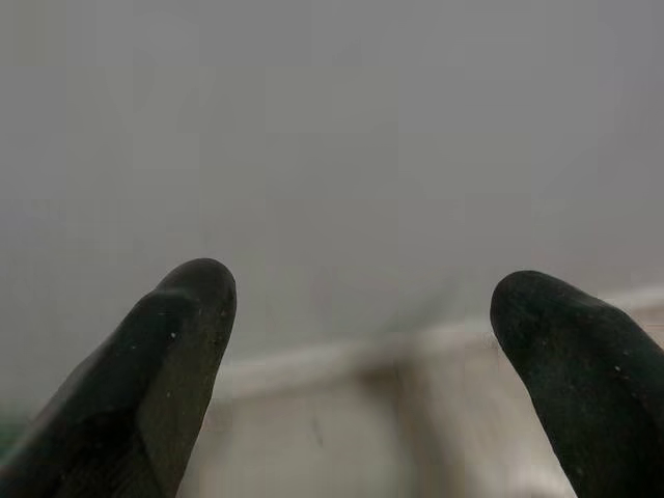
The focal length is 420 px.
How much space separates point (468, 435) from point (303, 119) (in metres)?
0.631

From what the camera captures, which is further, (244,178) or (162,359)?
(244,178)

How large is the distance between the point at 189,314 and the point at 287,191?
238 mm

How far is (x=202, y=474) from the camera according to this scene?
75.7 cm

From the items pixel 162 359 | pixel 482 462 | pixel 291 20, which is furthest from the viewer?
pixel 482 462

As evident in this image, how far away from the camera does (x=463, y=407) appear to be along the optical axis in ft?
2.353

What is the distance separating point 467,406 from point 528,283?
699 millimetres

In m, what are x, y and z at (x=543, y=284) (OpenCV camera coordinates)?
(0.044, 0.007, 0.088)

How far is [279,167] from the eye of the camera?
284mm

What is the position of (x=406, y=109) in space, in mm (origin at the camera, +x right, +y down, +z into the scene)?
(44, -88, 261)

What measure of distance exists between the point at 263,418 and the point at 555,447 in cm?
78.0

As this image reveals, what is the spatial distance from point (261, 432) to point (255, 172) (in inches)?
24.95

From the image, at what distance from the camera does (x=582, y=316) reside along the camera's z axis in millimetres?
75

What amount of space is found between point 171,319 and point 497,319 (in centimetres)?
7.2

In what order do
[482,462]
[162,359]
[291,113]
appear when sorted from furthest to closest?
[482,462] > [291,113] > [162,359]

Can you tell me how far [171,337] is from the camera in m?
0.067

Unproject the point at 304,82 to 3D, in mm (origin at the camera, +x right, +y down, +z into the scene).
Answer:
(-17, -94, 234)

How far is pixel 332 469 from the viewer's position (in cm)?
74.1

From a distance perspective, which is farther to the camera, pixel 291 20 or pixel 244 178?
pixel 244 178

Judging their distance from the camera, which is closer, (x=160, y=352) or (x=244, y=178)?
(x=160, y=352)

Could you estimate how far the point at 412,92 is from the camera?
251mm

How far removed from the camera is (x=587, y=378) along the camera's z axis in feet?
0.226

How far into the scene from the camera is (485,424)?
0.692 m
